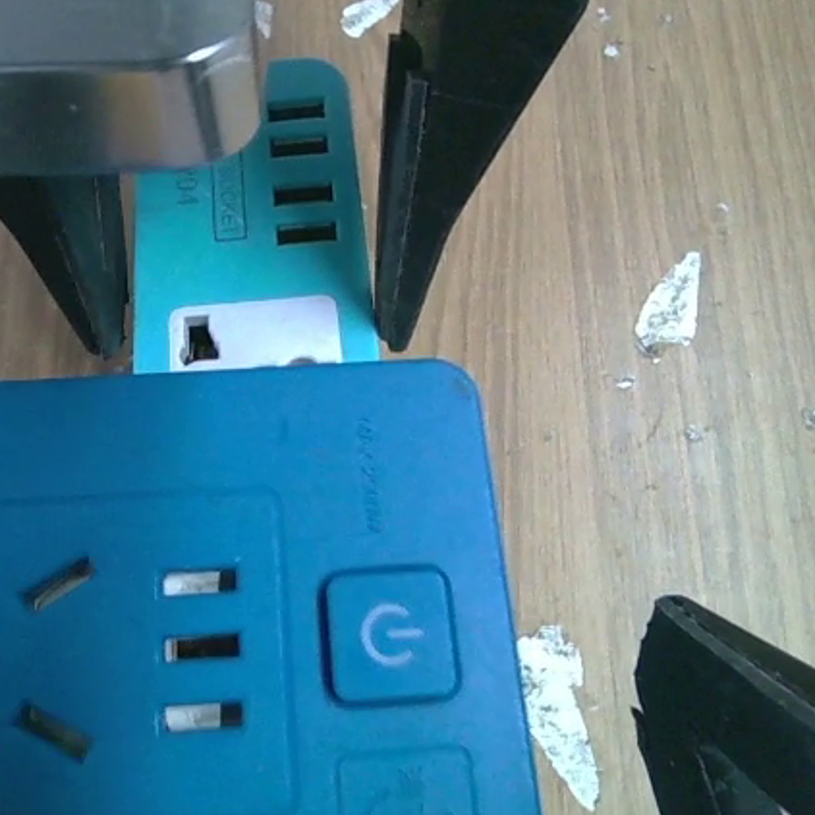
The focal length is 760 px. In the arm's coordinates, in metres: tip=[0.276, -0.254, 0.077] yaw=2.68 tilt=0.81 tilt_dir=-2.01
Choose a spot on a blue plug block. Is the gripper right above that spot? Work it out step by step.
Blue plug block: pixel (221, 607)
Going straight down, the gripper lands at: (316, 650)
Error right in the picture: about -0.008 m
Error up in the picture: about 0.004 m
Picture right, in the arm's axes = (cos(yaw), sin(yaw)) = (cos(2.68), sin(2.68)) = (-0.895, 0.445)
Picture up, in the arm's axes = (-sin(yaw), cos(yaw)) = (-0.445, -0.895)
Move = error right * picture right + error up * picture up = -0.008 * (-0.895, 0.445) + 0.004 * (-0.445, -0.895) = (0.005, -0.007) m
New position = tip + move = (0.276, -0.254) + (0.005, -0.007) = (0.281, -0.261) m
Distance to move = sqrt(0.005^2 + (-0.007)^2) = 0.009 m
Lined up (within 0.02 m)? 0.009 < 0.02, so yes
